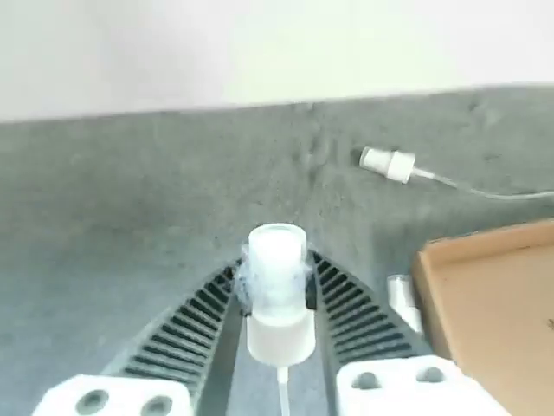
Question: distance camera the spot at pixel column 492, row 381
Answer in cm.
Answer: 26.0

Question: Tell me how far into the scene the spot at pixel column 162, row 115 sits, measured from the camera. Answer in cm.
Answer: 36.9

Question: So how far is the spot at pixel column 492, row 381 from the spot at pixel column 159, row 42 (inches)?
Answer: 13.3

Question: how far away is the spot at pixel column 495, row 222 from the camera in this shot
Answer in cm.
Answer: 29.7

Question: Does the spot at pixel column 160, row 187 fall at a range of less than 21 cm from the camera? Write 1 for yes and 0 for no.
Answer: 0

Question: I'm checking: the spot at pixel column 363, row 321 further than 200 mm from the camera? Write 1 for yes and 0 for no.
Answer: 0

